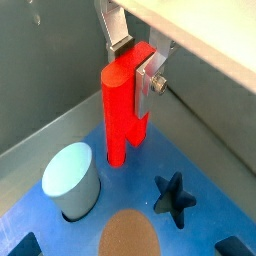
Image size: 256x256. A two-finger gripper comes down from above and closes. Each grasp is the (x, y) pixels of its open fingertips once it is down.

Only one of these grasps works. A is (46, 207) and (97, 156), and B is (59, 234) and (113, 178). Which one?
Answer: A

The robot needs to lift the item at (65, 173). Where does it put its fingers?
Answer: [[48, 213], [97, 156]]

